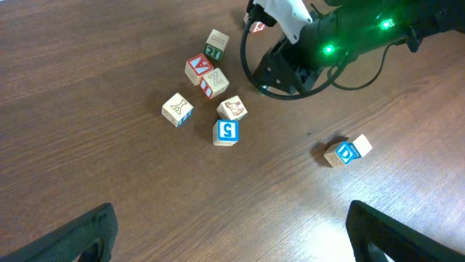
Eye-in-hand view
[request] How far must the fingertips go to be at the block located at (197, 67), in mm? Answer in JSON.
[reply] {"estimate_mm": 284}
